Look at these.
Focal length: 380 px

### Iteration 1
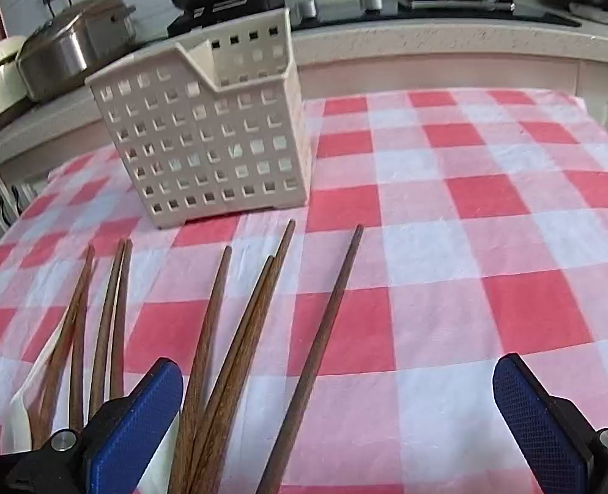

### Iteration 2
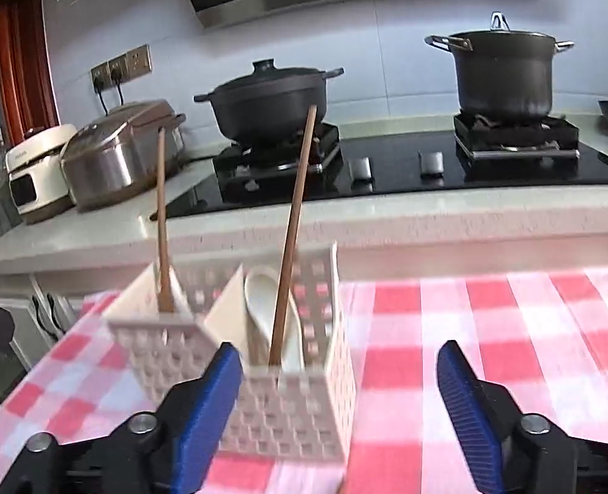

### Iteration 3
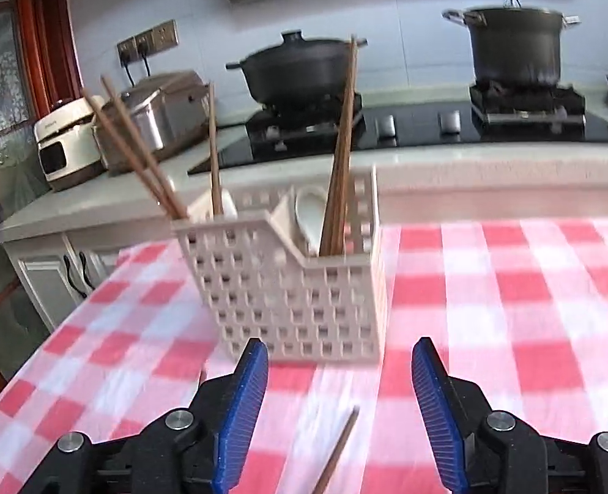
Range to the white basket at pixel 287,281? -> About 27.6 cm from the camera.
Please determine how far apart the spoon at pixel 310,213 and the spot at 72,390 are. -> About 32.5 cm.
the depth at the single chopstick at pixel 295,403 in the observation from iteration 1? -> The depth is 17.2 cm.
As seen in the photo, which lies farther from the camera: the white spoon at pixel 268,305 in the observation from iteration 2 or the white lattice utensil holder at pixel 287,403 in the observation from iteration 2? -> The white spoon is further away.
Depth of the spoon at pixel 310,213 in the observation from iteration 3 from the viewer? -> The depth is 31.8 cm.
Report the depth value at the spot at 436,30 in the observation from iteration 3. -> Somewhere near 84.5 cm.
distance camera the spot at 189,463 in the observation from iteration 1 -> Around 15.1 cm.
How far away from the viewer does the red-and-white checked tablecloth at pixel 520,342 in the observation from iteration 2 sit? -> It's about 31.8 cm away.
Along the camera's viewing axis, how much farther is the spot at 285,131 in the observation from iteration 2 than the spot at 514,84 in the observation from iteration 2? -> It's 14.8 cm farther away.
